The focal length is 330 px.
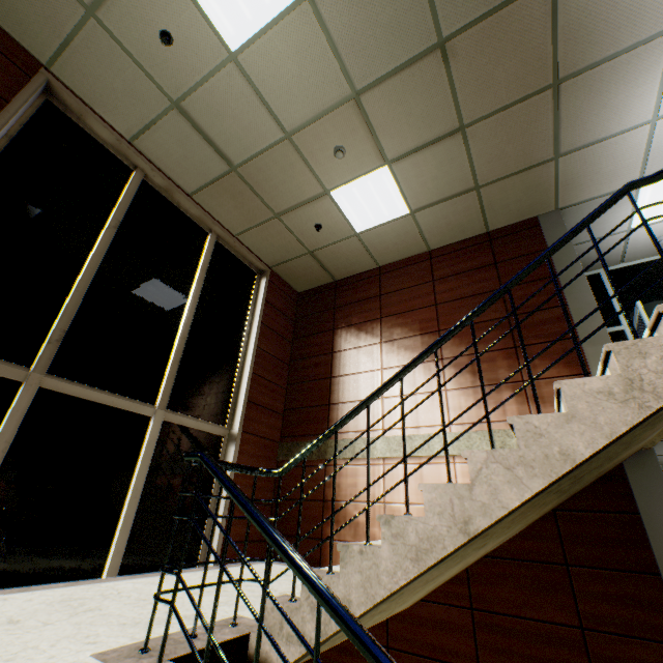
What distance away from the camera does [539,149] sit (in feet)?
14.4

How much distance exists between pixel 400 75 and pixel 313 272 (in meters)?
3.76

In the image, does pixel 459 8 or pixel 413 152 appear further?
pixel 413 152

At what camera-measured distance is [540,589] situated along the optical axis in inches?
136

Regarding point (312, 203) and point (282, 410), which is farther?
point (282, 410)

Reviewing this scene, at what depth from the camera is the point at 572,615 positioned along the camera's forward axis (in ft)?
10.7

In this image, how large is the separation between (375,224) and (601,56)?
3.19m

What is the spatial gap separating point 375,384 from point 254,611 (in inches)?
166

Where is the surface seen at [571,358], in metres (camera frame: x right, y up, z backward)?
(3.05, -0.35, -4.21)

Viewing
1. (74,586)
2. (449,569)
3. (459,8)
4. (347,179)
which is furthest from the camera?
(347,179)

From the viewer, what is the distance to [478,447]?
430 cm

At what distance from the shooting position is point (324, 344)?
647cm

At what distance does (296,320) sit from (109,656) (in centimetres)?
584

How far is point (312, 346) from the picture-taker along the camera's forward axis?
6.61 m

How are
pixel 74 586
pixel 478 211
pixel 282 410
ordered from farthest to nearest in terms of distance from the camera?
1. pixel 282 410
2. pixel 478 211
3. pixel 74 586

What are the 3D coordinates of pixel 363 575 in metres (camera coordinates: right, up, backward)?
(0.18, -1.41, -1.92)

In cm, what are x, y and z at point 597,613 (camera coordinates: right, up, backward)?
(255, -271, -318)

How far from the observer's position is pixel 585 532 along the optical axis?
11.3ft

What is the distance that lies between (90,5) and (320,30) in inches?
91.5

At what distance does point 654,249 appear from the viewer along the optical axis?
581 cm

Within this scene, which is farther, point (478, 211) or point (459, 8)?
point (478, 211)

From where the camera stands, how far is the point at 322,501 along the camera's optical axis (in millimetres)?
5082

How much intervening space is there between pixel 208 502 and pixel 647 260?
8.43 meters
